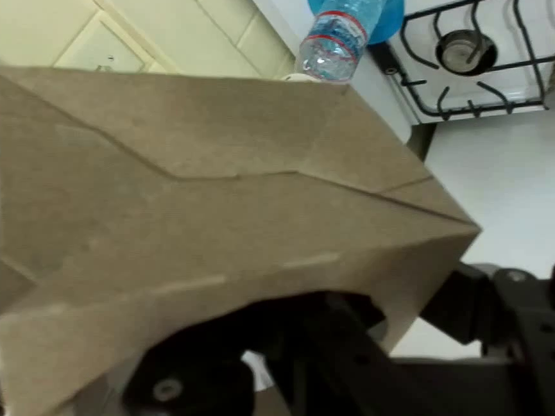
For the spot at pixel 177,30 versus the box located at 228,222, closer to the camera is the box located at 228,222.
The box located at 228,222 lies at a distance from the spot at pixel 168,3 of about 566 millimeters.
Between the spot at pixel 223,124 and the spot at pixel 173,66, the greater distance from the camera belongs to the spot at pixel 173,66.
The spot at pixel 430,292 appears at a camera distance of 140 millimeters.
